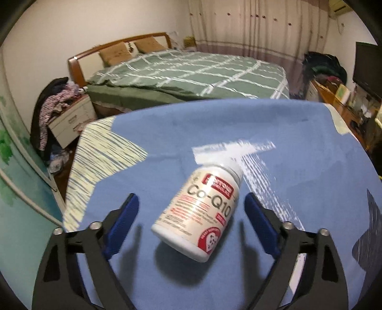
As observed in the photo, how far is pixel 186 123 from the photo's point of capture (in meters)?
0.208

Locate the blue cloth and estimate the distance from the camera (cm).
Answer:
[275,124], 21.1 cm

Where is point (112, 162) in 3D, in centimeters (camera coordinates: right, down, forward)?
(-10.2, 0.8, 17.5)

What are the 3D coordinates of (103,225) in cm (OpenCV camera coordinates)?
(-4.9, 3.9, 6.7)

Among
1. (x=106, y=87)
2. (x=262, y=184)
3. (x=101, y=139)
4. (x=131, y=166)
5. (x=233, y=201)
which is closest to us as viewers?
(x=233, y=201)

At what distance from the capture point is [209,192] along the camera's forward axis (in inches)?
3.81

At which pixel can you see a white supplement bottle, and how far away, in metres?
(199,214), 0.087 metres

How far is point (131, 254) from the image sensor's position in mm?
105

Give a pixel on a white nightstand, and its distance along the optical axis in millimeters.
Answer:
(69,122), 1175 millimeters

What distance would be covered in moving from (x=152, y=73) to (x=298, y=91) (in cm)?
260.3

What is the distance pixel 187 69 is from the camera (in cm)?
118.1

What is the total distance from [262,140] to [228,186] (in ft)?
0.420

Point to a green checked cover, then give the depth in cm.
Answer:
[191,72], 110.5 cm

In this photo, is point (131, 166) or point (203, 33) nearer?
point (131, 166)

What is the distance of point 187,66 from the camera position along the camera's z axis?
4.154ft

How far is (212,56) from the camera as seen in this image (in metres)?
1.690

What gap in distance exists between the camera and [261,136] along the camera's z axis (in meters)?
0.198

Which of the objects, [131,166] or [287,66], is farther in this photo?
[287,66]

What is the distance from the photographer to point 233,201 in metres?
0.101

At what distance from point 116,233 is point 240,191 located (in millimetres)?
122

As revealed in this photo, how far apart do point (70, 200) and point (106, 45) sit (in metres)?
2.281
